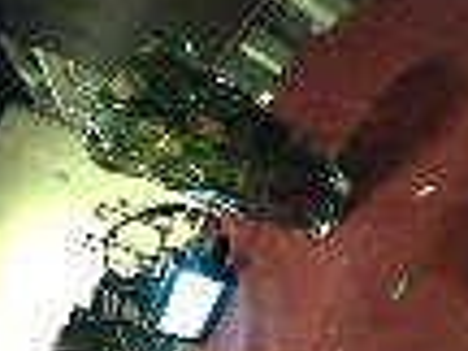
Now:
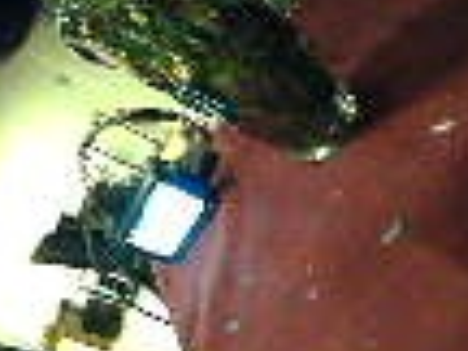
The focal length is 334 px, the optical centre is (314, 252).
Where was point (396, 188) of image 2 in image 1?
[396, 250]
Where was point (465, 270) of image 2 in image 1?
out of view
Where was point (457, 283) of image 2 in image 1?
[466, 328]
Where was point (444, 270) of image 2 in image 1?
[453, 319]
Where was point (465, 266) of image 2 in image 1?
out of view
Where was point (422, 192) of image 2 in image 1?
[423, 251]
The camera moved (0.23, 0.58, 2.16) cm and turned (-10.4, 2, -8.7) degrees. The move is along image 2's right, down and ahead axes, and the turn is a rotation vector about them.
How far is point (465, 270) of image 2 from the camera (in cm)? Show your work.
Match in image 1: out of view, so can't triangulate
Depth: about 14.4 cm
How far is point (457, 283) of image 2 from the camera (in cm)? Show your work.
Match in image 1: (466, 328)
Lens distortion: too large to triangulate
Depth: about 14.6 cm
